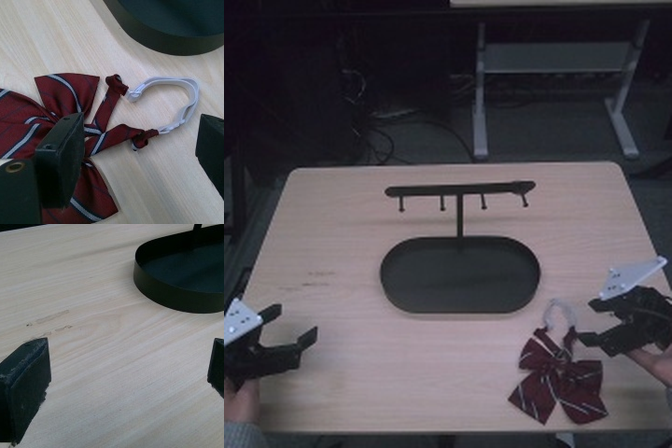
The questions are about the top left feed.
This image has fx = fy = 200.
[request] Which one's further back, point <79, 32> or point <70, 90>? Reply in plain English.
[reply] Point <79, 32> is deeper.
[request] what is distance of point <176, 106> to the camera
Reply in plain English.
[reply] 18.9 centimetres from the camera.
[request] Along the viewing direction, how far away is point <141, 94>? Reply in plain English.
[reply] It's about 17.7 centimetres away.
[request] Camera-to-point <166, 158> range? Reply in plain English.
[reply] Its depth is about 17.4 centimetres.
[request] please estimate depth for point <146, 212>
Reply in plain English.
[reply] It's 16.1 centimetres away.
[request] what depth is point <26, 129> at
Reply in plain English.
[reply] Depth: 17.7 centimetres.
